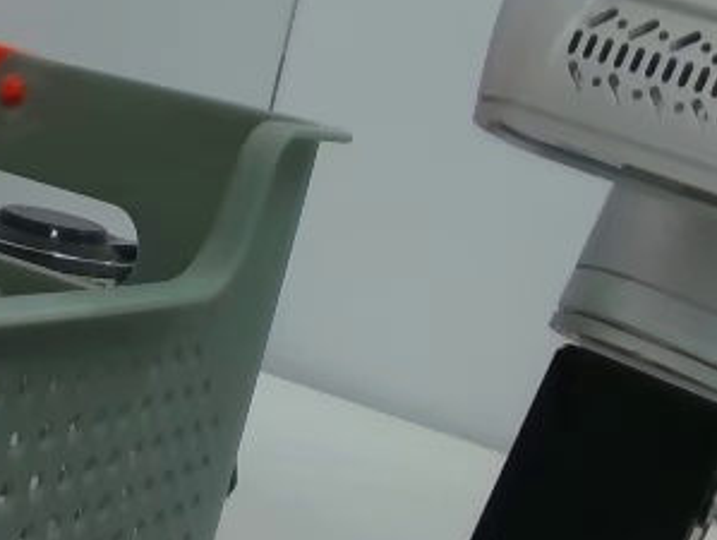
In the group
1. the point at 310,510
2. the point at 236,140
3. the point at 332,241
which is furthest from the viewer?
the point at 332,241

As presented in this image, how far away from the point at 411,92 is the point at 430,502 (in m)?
0.309

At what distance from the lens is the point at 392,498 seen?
77.0 centimetres

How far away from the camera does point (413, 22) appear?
97.1cm

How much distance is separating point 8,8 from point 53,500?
0.446 meters

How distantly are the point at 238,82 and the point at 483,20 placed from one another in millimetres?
162

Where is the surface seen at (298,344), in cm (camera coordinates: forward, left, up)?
(100.0, 4.1, -5.1)

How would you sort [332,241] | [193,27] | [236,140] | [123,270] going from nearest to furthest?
[236,140] → [123,270] → [193,27] → [332,241]

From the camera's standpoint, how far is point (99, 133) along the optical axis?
1.392 feet

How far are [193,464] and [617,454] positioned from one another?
3.82 inches

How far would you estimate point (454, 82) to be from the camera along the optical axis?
963 mm

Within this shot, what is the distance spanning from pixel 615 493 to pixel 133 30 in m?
0.533

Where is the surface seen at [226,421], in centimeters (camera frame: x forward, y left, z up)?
(36.0, 3.2, -3.8)

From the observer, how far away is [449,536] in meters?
0.729

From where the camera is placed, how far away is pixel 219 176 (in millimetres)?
405

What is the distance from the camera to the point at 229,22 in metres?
0.908

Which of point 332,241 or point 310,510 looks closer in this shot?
point 310,510

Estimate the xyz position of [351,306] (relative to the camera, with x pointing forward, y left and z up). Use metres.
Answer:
(0.987, 0.005, -0.024)

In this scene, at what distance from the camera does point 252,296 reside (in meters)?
0.349

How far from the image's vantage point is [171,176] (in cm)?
41.3

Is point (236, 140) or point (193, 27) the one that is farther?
point (193, 27)

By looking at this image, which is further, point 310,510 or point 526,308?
point 526,308

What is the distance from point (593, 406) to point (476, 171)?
633 millimetres
